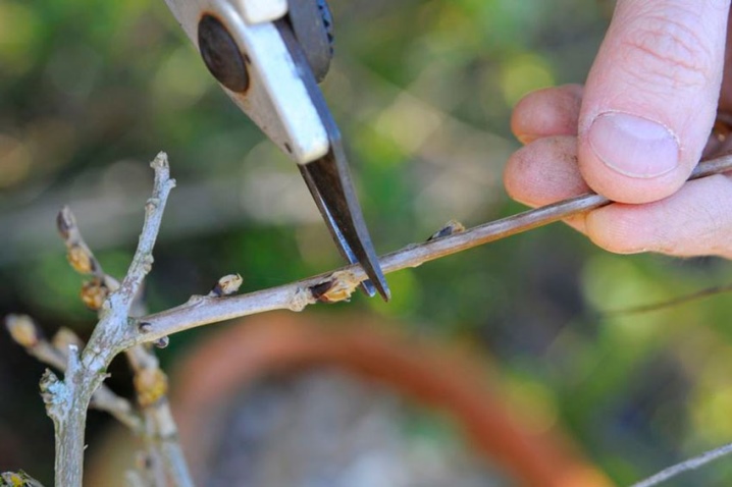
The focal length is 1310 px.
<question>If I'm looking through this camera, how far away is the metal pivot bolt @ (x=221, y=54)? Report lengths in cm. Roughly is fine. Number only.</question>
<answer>22</answer>
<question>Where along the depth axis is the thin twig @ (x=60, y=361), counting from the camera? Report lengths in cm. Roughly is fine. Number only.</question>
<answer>24</answer>
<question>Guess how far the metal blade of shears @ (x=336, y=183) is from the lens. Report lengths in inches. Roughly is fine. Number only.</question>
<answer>9</answer>
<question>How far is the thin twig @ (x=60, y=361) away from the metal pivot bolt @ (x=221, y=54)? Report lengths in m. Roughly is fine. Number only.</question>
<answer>0.07</answer>
